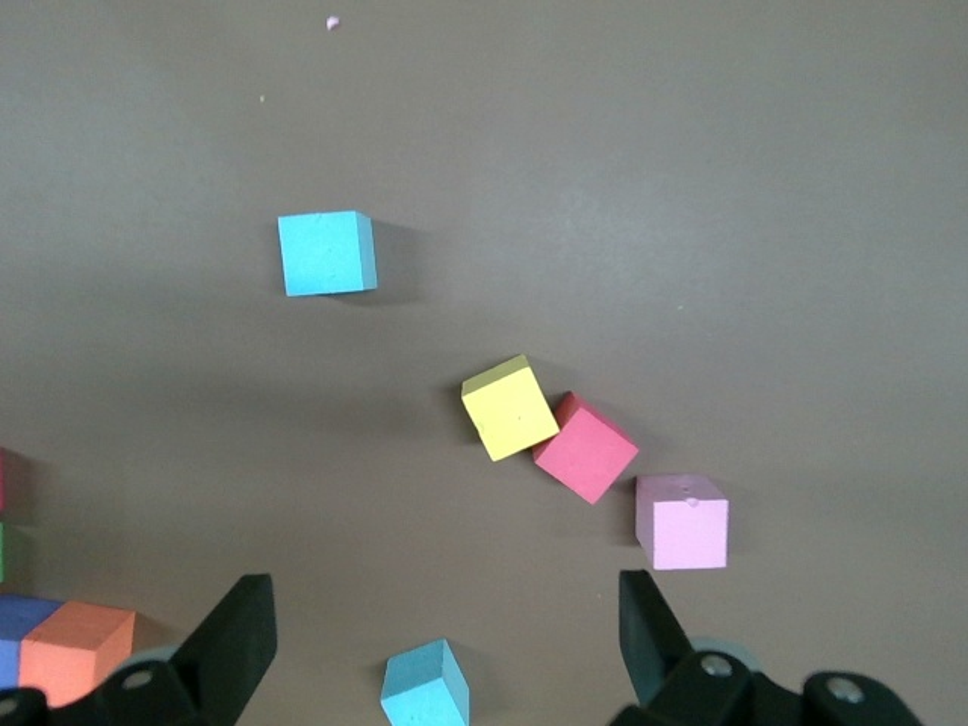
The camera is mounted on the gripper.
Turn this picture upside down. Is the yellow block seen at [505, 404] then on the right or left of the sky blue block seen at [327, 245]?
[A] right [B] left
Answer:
B
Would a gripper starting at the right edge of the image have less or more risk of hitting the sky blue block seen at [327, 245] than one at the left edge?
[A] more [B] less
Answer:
B
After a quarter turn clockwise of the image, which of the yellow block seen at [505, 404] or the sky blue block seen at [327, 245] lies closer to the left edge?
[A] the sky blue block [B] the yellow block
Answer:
B
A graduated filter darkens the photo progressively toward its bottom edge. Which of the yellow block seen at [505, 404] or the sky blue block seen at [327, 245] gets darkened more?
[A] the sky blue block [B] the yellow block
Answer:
B
